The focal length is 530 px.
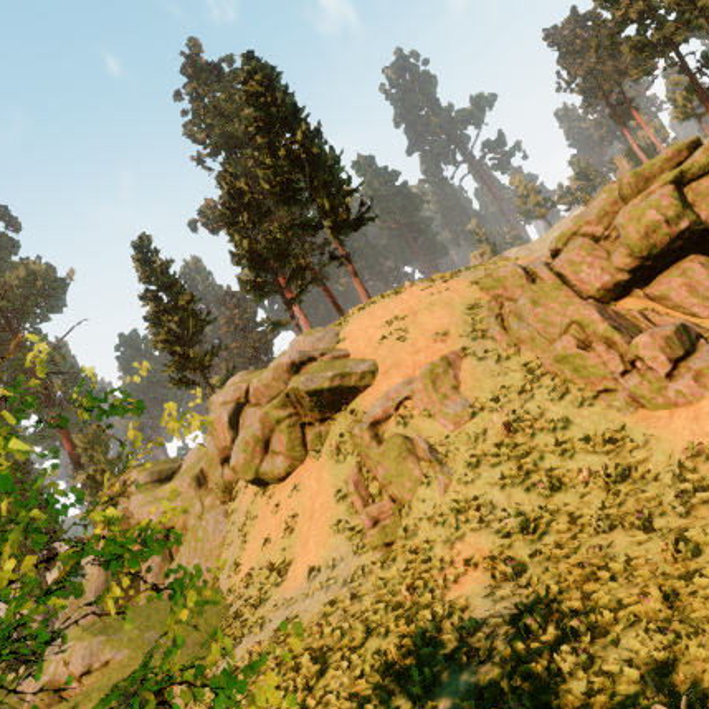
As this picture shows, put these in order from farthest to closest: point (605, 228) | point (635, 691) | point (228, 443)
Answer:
point (228, 443) → point (605, 228) → point (635, 691)

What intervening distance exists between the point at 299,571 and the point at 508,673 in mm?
8846

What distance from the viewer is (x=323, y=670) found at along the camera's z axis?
1253cm

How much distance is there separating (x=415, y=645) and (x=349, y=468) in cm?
698

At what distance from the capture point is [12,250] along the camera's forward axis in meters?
68.3

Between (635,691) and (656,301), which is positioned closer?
(635,691)

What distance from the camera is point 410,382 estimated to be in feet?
60.1

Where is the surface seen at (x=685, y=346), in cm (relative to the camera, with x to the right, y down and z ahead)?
(791, -28, 1350)

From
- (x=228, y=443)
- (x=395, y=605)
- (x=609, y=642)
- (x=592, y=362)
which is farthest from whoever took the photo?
(x=228, y=443)

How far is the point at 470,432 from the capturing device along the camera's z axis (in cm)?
1619

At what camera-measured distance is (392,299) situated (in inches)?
883

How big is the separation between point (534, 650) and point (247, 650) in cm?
905

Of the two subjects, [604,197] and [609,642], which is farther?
[604,197]

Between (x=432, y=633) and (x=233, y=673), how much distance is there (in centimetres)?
664

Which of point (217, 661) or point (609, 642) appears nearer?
point (609, 642)

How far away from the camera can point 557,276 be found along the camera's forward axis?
1790 cm

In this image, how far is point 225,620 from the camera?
1941 centimetres

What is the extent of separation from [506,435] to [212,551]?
1600cm

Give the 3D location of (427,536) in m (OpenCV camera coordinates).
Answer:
(1.87, 4.78, 14.89)

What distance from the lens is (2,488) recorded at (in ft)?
9.00

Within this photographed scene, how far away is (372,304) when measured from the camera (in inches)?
914

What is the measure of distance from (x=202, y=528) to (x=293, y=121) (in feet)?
70.7

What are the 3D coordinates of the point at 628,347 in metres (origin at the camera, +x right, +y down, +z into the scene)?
(6.89, -0.24, 14.07)
